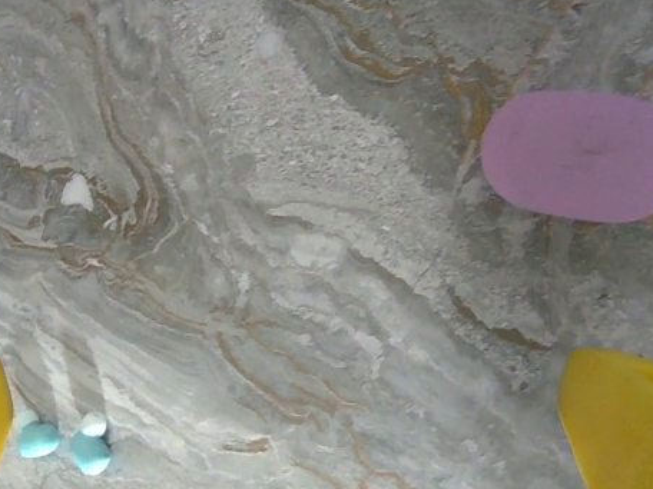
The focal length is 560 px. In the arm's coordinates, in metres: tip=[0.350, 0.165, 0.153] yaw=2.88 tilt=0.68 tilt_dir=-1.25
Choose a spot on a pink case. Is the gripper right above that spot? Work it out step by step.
Pink case: pixel (586, 155)
Going straight down, the gripper lands at: (428, 294)
Offset right in the picture ≈ 0.056 m
Offset up in the picture ≈ 0.047 m
Picture right, in the arm's axes = (cos(yaw), sin(yaw)) = (cos(2.88), sin(2.88)) = (-0.966, 0.259)
Picture up, in the arm's axes = (-sin(yaw), cos(yaw)) = (-0.259, -0.966)
Move = offset right * picture right + offset up * picture up = 0.056 * (-0.966, 0.259) + 0.047 * (-0.259, -0.966) = (-0.066, -0.031) m
New position = tip + move = (0.350, 0.165) + (-0.066, -0.031) = (0.284, 0.134) m
Length of the move = sqrt((-0.066)^2 + (-0.031)^2) = 0.073 m
Lined up (within 0.02 m)? 0.073 >= 0.02, so no
